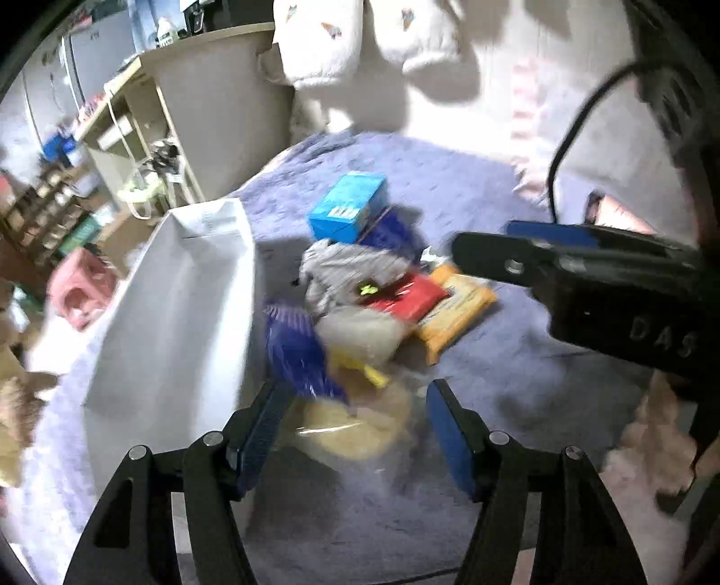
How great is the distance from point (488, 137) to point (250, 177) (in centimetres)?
58.1

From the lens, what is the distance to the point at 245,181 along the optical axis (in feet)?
1.974

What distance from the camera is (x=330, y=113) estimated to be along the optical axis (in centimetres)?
58.4

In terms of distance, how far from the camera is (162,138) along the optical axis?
0.525 meters

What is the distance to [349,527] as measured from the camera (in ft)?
0.638

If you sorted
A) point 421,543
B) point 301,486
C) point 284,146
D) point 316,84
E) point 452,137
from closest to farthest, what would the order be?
1. point 421,543
2. point 301,486
3. point 316,84
4. point 452,137
5. point 284,146

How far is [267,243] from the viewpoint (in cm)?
41.4

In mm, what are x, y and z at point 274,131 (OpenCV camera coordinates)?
(-216, -481, 594)

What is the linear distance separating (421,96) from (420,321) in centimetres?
53.3

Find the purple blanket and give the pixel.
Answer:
(495,387)

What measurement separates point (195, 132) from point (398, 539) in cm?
73.3

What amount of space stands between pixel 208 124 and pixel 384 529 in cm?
73.5

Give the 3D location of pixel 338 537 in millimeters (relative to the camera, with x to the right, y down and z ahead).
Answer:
(-16, 201, 189)

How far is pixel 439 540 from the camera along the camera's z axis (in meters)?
0.175

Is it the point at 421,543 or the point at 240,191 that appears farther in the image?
the point at 240,191

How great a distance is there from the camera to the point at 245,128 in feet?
1.712

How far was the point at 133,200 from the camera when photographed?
655 mm

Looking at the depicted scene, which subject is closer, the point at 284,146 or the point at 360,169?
the point at 360,169
